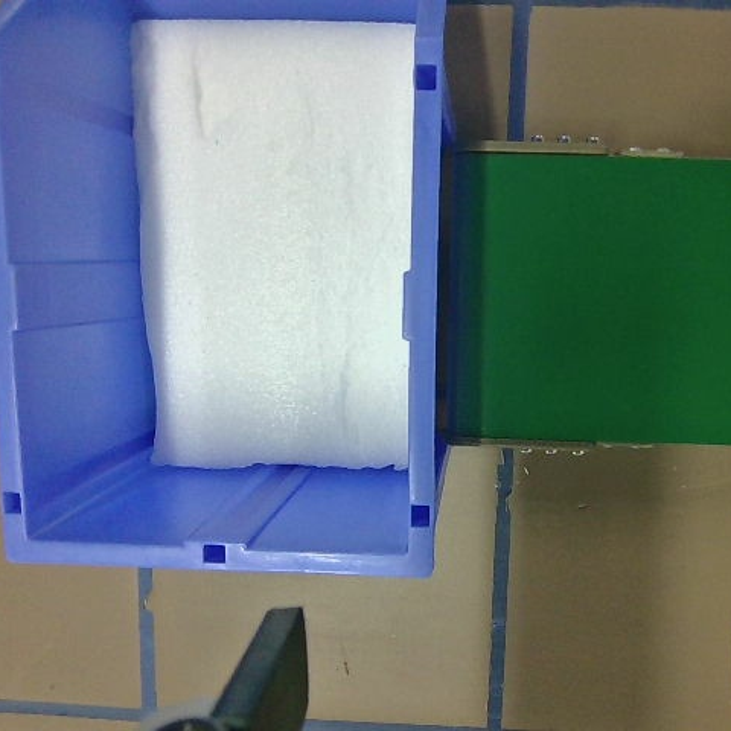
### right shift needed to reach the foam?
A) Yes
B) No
B)

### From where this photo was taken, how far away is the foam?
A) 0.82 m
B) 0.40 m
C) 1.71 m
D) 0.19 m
B)

